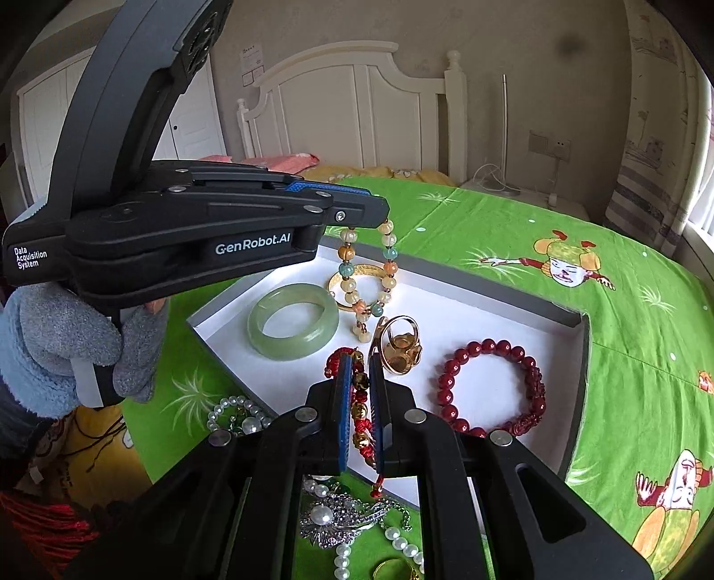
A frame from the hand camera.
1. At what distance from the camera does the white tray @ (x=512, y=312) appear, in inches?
8.0 inches
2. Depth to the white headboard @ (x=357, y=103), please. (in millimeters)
1090 millimeters
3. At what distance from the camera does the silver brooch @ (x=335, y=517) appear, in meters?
0.107 meters
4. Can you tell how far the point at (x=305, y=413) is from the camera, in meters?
0.081 meters
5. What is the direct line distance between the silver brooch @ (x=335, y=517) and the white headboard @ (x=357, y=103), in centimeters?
142.7 centimeters
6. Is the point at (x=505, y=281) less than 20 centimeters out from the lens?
No
